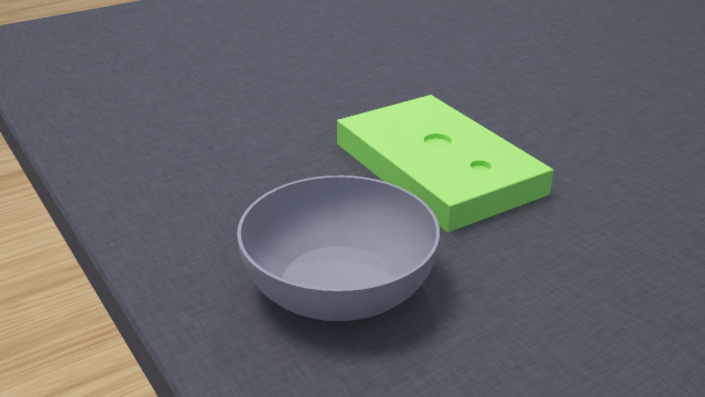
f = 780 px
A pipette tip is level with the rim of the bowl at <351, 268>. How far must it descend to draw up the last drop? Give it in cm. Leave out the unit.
3.2
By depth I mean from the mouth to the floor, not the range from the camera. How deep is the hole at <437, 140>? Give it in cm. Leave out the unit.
0.4
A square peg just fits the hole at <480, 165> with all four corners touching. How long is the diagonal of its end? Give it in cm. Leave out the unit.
1.2
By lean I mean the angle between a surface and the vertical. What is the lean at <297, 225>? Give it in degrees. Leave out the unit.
38
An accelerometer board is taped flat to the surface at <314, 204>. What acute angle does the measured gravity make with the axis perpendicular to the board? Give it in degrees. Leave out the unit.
68
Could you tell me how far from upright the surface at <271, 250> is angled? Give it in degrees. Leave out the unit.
44
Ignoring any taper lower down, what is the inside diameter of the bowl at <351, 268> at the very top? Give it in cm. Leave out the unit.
9.3
